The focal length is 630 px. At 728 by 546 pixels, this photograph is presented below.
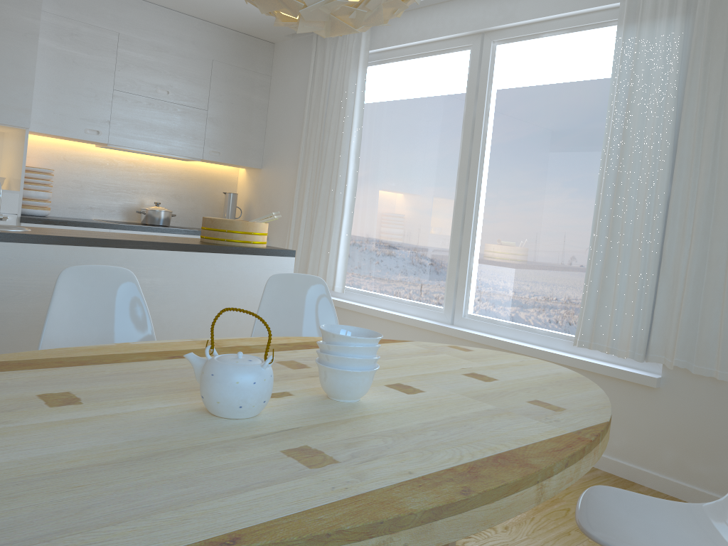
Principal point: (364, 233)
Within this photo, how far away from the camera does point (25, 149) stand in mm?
4265

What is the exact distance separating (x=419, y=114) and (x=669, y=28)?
1792 millimetres

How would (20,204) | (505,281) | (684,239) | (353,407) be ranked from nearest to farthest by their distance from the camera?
(353,407)
(684,239)
(505,281)
(20,204)

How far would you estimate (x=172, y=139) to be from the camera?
5157 mm

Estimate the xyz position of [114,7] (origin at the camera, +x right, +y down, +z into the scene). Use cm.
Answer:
(-189, -171, 476)

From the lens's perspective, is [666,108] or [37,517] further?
[666,108]

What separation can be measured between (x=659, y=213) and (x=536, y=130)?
3.28ft

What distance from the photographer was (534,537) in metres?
2.44

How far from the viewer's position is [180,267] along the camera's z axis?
3133 mm

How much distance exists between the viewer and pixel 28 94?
4.23m

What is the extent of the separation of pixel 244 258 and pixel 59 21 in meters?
2.53

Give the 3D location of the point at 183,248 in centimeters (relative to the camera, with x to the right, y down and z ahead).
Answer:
(-90, 8, 314)

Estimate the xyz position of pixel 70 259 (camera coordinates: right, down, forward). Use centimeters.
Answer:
(-130, 12, 277)

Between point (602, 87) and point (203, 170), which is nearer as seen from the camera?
point (602, 87)

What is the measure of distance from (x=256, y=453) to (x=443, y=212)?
3331 mm

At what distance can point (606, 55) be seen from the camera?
3.50 metres

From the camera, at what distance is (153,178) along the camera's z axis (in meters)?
5.48

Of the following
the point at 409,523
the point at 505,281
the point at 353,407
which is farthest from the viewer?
the point at 505,281

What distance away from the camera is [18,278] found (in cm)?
264

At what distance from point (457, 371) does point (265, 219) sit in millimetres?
1926

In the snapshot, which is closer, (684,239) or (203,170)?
(684,239)

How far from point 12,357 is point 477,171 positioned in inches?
121

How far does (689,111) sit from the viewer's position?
118 inches
